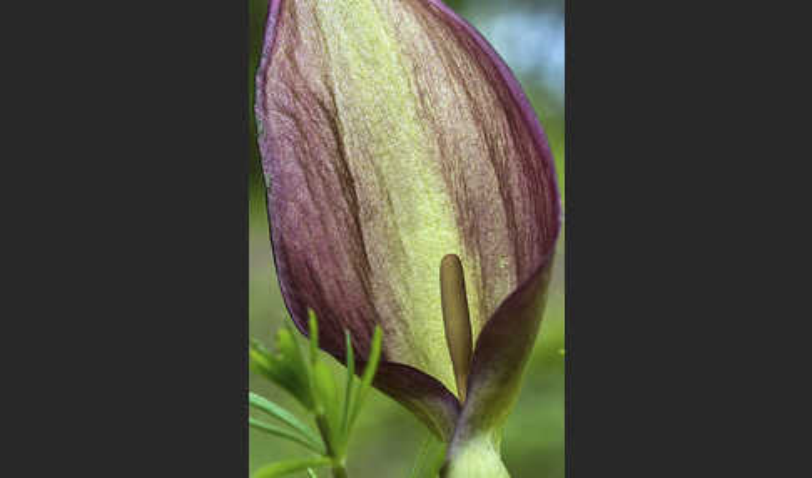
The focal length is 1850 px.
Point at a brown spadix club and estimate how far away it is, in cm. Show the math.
Location: (456, 320)
Edges: (450, 254), (463, 401)
Size in pixels = sqrt((463 - 450)**2 + (401 - 254)**2) = 148 px
True size ~ 4.1 cm
Depth = focal length * true size / size in pixels = 1850 * 4.1 / 148 = 51.2 cm
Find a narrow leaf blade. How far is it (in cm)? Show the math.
Location: (281, 415)
Edges: (249, 393), (318, 440)
Size in pixels = sqrt((318 - 249)**2 + (440 - 393)**2) = 83 px
True size ~ 2.2 cm
Depth = focal length * true size / size in pixels = 1850 * 2.2 / 83 = 49.0 cm
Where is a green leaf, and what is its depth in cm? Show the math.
Location: (348, 385)
Edges: (345, 440), (348, 331)
Size in pixels = sqrt((348 - 345)**2 + (440 - 331)**2) = 109 px
True size ~ 2.8 cm
Depth = focal length * true size / size in pixels = 1850 * 2.8 / 109 = 47.5 cm
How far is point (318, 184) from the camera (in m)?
0.522
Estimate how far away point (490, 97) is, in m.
0.524
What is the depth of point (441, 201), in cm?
52.6
